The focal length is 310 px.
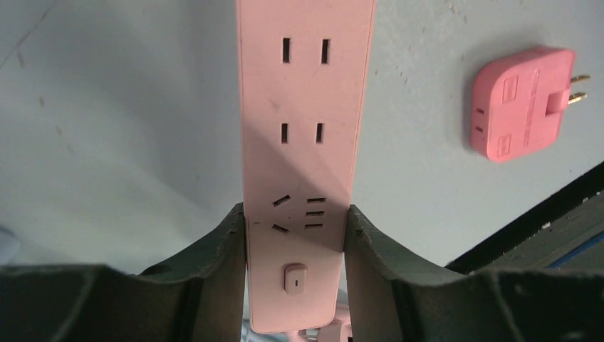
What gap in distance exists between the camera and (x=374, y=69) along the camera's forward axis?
17.1 centimetres

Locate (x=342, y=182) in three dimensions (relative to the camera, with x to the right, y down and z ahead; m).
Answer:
(0.015, 0.004, 0.121)

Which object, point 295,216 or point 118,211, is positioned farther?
point 118,211

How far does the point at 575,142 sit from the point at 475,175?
0.267 feet

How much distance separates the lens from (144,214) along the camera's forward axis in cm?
18.9

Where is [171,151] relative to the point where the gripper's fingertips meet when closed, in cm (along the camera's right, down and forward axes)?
(-7.3, -3.0, 2.3)

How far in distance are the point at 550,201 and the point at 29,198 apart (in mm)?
373

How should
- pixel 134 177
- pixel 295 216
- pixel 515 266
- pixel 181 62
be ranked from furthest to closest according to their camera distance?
pixel 515 266 → pixel 134 177 → pixel 181 62 → pixel 295 216

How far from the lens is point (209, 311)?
0.070m

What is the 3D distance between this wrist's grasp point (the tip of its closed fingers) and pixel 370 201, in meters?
0.084

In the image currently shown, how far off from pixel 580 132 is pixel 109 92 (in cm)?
31.0

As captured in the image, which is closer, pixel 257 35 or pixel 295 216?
pixel 257 35

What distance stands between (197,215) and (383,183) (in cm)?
12.6

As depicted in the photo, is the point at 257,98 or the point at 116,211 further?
the point at 116,211

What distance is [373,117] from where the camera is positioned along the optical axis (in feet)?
0.611

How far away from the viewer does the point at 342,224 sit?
5.09 inches

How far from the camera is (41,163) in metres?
0.162

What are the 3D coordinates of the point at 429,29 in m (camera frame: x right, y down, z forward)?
(0.068, -0.077, 0.166)

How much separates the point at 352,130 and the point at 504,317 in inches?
3.26

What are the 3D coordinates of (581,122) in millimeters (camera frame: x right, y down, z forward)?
(200, -35, 219)

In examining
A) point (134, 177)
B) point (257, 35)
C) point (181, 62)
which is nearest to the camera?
point (257, 35)

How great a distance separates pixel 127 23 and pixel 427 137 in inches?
7.03

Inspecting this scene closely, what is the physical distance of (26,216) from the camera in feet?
0.574

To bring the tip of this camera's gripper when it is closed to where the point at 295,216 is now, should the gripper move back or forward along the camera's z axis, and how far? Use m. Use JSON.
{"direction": "back", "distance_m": 0.025}

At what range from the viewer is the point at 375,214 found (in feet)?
0.739

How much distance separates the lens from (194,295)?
61mm

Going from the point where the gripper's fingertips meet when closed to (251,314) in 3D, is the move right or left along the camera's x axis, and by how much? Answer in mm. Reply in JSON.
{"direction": "left", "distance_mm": 24}
